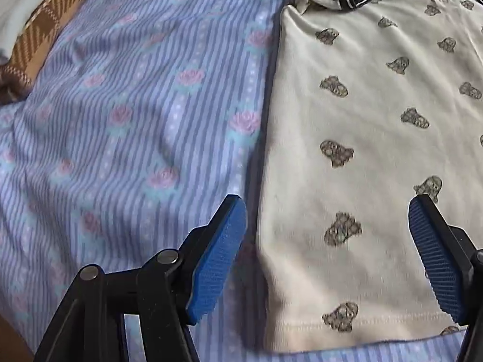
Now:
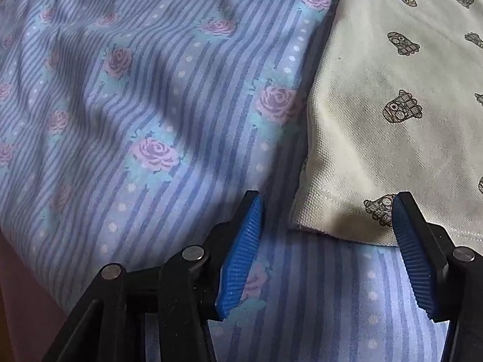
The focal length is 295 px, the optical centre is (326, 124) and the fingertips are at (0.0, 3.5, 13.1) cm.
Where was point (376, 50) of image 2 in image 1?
[311, 172]
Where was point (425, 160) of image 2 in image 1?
[371, 267]
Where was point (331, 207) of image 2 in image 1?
[295, 333]
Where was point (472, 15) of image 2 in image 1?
[409, 82]
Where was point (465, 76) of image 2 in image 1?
[402, 171]
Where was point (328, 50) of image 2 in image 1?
[265, 189]
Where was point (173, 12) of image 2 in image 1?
[120, 160]
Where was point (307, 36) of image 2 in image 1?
[244, 171]
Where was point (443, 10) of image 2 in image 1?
[377, 90]
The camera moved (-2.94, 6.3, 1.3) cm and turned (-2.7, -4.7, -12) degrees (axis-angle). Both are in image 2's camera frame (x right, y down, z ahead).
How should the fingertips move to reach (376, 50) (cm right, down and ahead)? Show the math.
Same point in image 1: (311, 172)
Lens distortion: small
With the camera's turn undone = (311, 172) rotated by (2.7, 4.7, 12) degrees = (327, 156)
Parallax in y = 156 - 50 = 106 px
Pixels from centre = 156 - 124 = 32 px
Depth = (focal length * move down - pixels from centre * move ahead) / parallax = (295 * 6.3 - 32 * 1.3) / 106 = (1858.5 - 41.6) / 106 = 1816.9 / 106 = 17.1 cm
Right of the camera = (x - centre x) * depth / focal length = (376 - 326) * 17.1 / 295 = 2.9 cm
Down from the camera = (y - centre y) * depth / focal length = (50 - 124) * 17.1 / 295 = -4.3 cm
Offset = (right, down, depth) - fingertips = (2.9, -4.3, 17.1) - (0.0, 3.5, 13.1) = (2.9, -7.8, 4.0) cm
If I closed now, would that point be between the fingertips? no
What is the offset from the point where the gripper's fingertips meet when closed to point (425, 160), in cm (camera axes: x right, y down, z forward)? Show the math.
Same point in image 1: (371, 267)
Lens distortion: too large to triangulate
Estimated depth ≈ 13.8 cm
Right of the camera ≈ 4.8 cm
Down from the camera ≈ 1.8 cm
Offset = (right, down, depth) - fingertips = (4.8, 1.8, 13.8) - (0.0, 3.5, 13.1) = (4.8, -1.7, 0.7) cm
If I closed now, would that point be between the fingertips? maybe
